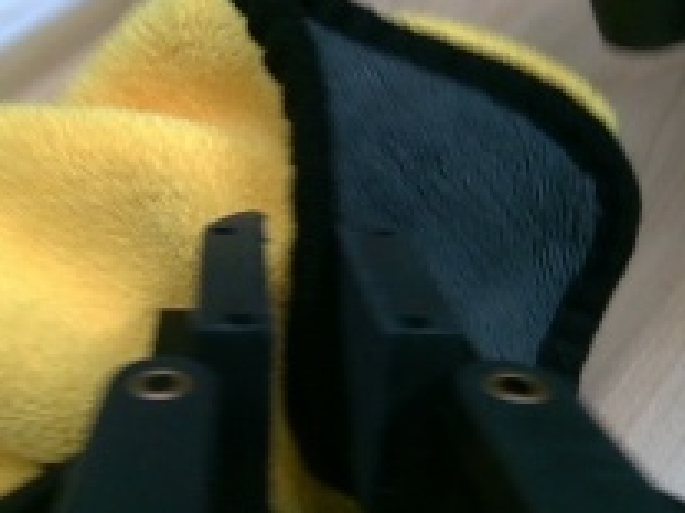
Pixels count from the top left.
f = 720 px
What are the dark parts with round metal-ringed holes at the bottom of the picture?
They are the fingers of the gripper.
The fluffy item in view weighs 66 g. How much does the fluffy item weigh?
It weighs 66 g.
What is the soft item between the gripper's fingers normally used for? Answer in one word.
Cleaning
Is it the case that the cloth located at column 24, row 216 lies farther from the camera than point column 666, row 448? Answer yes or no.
No
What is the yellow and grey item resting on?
It is resting on a pale wood-look surface.
